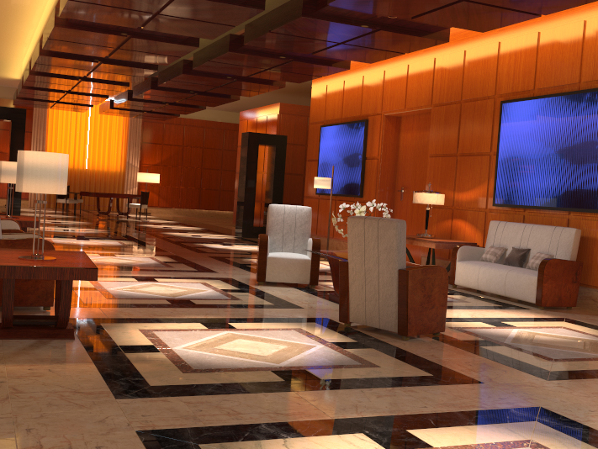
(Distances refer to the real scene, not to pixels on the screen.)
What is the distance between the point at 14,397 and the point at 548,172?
24.3 ft

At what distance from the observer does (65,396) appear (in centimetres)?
377

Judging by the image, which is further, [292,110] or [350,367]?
[292,110]

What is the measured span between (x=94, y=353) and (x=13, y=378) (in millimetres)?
762

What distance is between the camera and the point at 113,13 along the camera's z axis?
965cm

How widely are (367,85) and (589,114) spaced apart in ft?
18.9

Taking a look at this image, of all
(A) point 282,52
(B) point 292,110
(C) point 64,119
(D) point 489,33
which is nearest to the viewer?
(D) point 489,33

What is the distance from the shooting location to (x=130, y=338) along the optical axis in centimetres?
529

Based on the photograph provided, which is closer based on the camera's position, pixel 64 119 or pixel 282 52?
pixel 282 52

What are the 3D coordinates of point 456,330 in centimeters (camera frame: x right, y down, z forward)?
(140, 94, 665)

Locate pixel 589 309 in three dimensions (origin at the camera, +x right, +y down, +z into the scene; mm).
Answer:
(3379, 994, 8722)

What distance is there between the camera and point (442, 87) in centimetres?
1166

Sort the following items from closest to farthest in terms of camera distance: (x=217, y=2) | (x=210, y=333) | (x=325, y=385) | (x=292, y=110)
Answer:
(x=325, y=385), (x=210, y=333), (x=217, y=2), (x=292, y=110)

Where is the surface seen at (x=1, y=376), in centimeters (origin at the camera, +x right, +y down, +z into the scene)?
(-163, 83, 406)

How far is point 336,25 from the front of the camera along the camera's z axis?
31.1 ft

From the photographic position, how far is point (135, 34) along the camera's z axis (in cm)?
1118

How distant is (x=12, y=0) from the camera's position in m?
13.1

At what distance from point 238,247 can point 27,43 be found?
749 centimetres

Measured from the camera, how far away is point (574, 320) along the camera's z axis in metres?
7.75

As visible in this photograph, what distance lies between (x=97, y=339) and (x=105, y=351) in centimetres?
37

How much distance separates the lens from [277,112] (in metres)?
20.0

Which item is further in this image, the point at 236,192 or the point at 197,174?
the point at 197,174

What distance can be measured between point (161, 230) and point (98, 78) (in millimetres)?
4037
